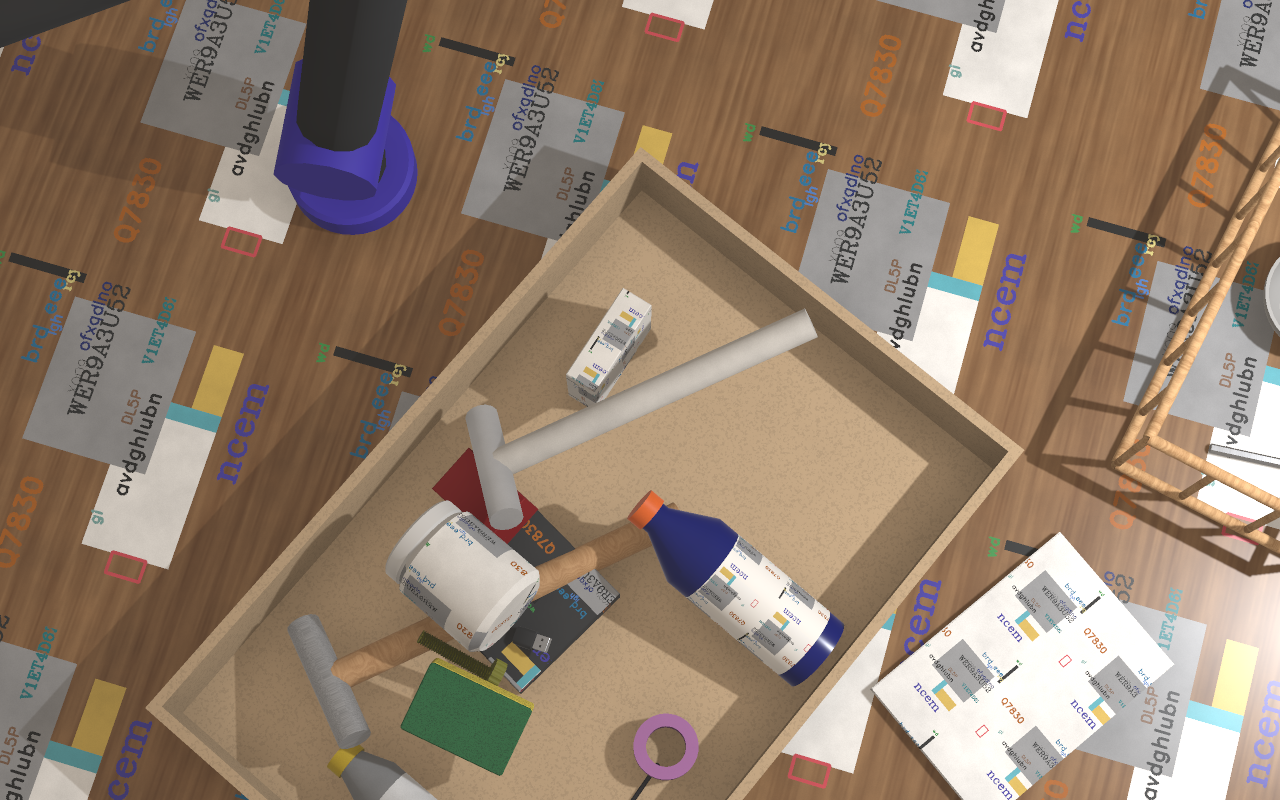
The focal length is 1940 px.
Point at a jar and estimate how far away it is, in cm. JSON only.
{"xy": [462, 575], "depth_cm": 147.9}
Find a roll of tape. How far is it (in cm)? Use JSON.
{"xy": [681, 729], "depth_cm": 155.5}
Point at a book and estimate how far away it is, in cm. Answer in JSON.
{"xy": [1022, 676], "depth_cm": 158.0}
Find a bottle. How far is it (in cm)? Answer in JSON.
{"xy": [740, 589], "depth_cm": 151.9}
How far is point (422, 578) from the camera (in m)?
1.487
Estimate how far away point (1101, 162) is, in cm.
169.0
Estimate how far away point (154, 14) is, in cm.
171.8
